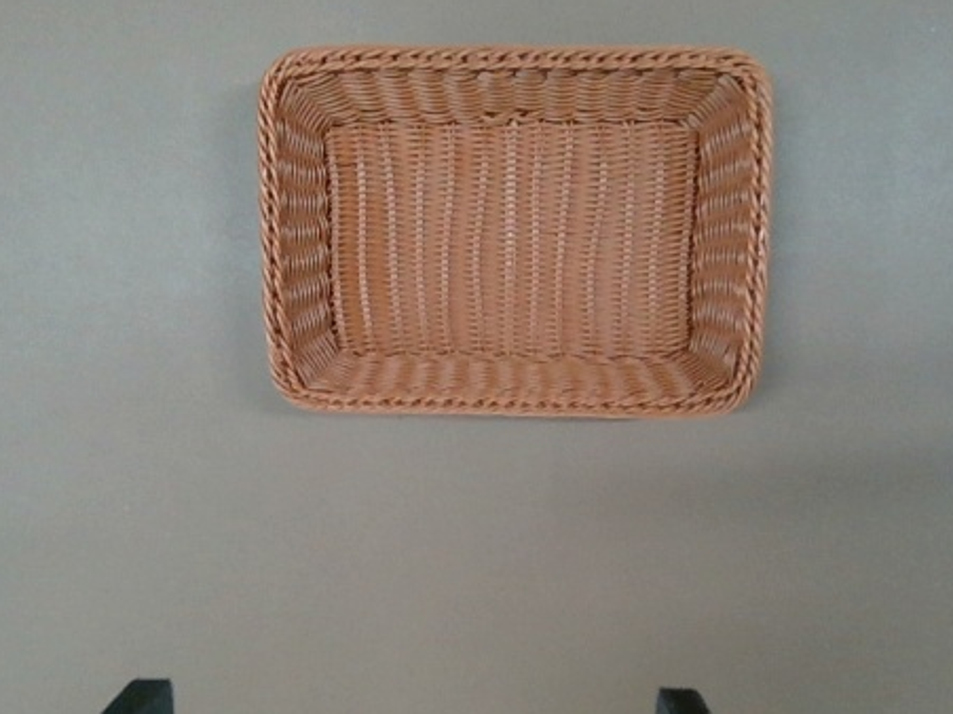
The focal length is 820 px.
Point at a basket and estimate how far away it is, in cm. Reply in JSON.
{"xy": [510, 229], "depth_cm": 61.3}
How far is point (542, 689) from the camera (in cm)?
67.7
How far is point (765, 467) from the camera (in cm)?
64.0
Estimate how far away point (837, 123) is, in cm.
59.6
